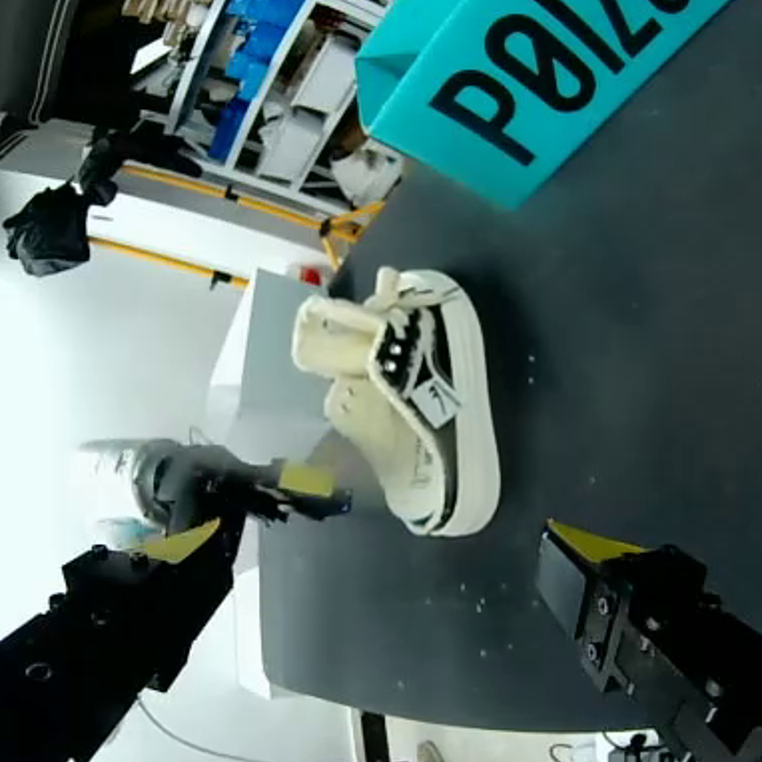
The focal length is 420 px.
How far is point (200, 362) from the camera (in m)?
1.793
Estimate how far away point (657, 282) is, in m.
0.219
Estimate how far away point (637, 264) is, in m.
0.234
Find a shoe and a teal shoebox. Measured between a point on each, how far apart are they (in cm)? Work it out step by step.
Shoe: pixel (413, 338), depth ≈ 31.5 cm
Teal shoebox: pixel (501, 108), depth ≈ 26.4 cm
Difference in the image plane ≈ 18.8 cm
Depth difference = 31.5 - 26.4 = 5.1 cm
Total distance = √(difference in the image plane² + depth difference²) = √(18.8² + 5.1²) = 19.5 cm
